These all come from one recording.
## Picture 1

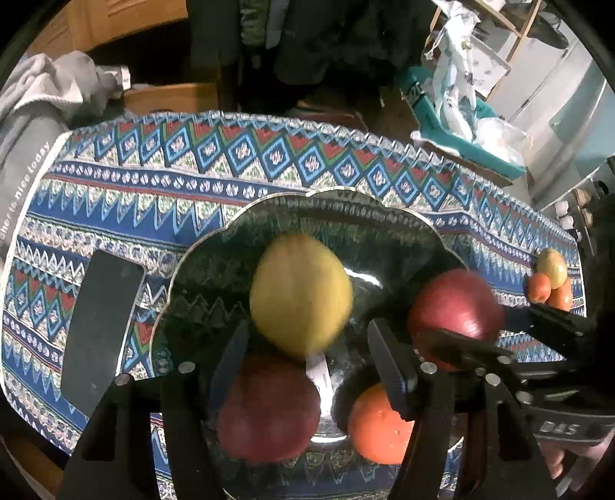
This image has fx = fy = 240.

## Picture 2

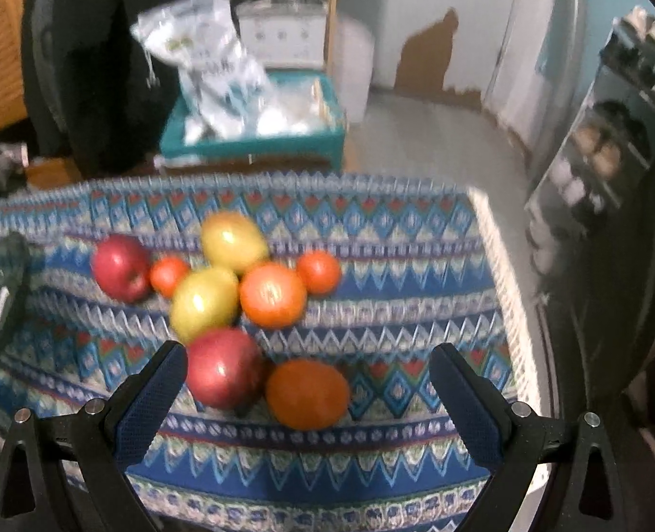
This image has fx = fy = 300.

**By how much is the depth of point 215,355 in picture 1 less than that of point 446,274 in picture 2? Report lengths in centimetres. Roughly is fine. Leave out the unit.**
25

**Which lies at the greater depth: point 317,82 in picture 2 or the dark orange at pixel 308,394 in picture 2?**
point 317,82 in picture 2

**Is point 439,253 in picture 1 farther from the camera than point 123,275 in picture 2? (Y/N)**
N

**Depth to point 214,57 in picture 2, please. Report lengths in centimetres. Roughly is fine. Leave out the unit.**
48

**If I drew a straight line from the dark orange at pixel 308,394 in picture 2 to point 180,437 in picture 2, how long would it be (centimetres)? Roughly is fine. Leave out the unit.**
13

